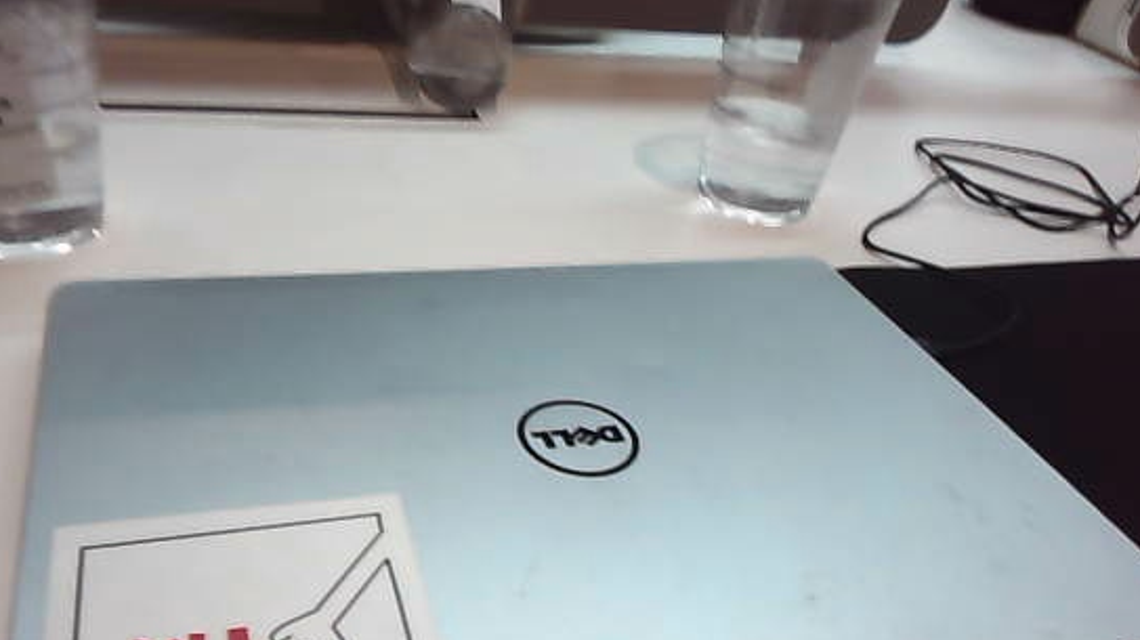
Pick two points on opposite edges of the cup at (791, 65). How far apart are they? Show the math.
True size ≈ 7.3 cm
Edges: (723, 36), (858, 95)
Size in the image = sqrt((858 - 723)^2 + (95 - 36)^2) = 147 px
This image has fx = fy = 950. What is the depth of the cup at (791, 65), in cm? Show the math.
Distance from the camera = focal length * true size / size in the image = 950 * 7.3 / 147 = 47.2 cm
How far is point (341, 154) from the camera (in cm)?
52.1
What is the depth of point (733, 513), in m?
0.292
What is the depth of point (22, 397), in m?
0.325
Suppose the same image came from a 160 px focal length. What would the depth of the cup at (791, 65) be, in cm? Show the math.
Distance from the camera = focal length * true size / size in the image = 160 * 7.3 / 147 = 7.9 cm
